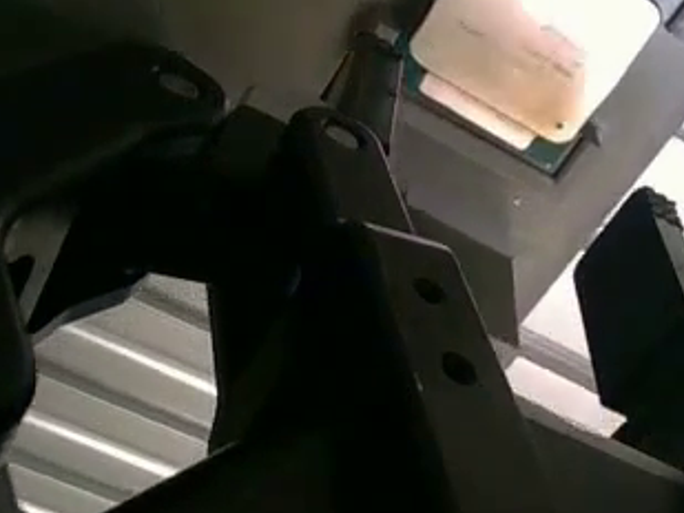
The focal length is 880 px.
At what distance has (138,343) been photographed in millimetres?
260

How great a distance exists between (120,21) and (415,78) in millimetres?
67

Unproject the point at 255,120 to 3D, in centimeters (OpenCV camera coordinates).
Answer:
(-1.1, -1.8, 11.8)

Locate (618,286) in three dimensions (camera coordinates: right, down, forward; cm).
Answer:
(4.5, 0.5, 13.9)

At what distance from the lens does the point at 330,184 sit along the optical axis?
0.326 feet

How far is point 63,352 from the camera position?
264 mm

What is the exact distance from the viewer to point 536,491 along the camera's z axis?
0.070m

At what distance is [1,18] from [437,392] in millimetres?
166

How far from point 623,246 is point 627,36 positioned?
0.055 meters

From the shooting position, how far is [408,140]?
208mm

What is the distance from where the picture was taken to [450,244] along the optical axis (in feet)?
0.693

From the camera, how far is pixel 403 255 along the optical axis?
0.293 feet

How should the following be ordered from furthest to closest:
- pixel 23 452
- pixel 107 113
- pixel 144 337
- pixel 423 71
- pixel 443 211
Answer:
pixel 23 452 > pixel 144 337 > pixel 443 211 > pixel 423 71 > pixel 107 113

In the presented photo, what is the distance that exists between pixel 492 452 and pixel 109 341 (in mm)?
205

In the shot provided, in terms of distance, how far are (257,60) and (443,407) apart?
143 mm

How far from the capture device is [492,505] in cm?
6.6

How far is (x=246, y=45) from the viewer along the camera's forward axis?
199mm

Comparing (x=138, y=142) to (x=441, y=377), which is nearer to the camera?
(x=441, y=377)

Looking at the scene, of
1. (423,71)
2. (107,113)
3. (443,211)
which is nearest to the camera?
(107,113)

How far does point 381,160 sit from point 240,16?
0.325 feet

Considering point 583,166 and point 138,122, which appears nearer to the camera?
point 138,122

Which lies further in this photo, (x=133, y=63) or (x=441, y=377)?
(x=133, y=63)

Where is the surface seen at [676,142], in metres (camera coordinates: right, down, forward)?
(0.083, -0.028, 0.207)
